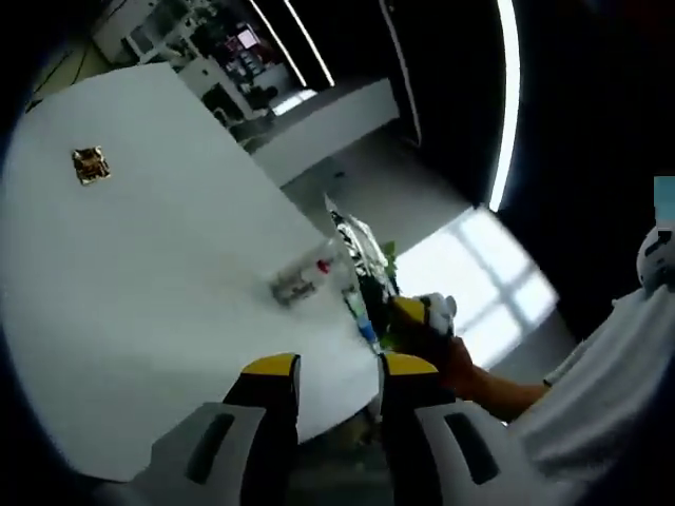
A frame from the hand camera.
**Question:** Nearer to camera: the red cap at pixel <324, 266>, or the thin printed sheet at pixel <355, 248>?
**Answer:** The thin printed sheet

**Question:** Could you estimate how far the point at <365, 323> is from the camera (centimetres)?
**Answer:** About 96.9 centimeters

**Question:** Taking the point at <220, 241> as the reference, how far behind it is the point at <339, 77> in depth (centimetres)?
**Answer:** About 323.6 centimeters

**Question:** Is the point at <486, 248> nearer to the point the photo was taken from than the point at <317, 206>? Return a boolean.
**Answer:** True

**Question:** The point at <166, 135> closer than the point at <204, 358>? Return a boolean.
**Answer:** False

